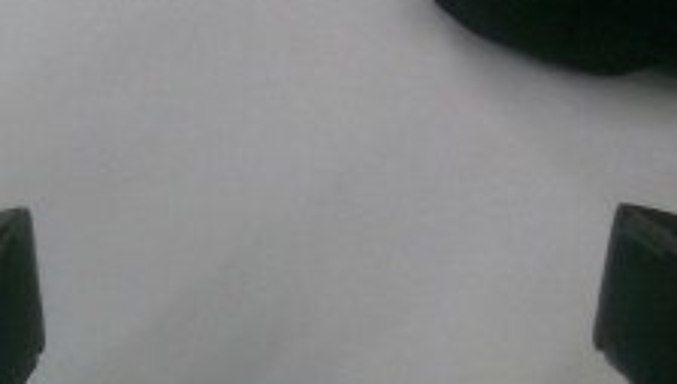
Operator: How far does the surface at (466, 213) lie from the point of view of this shot, in cm?
Robot: 19.7 centimeters
Operator: how far the surface at (288, 98) from the surface at (518, 210)
(Unit: cm)
Robot: 7.7 centimeters
Operator: Depth to the surface at (515, 382), please. (Unit: cm)
Robot: 17.4 centimeters
Operator: What is the Euclidean distance between the surface at (515, 382) and the surface at (639, 68), in cm?
Robot: 12.0 centimeters
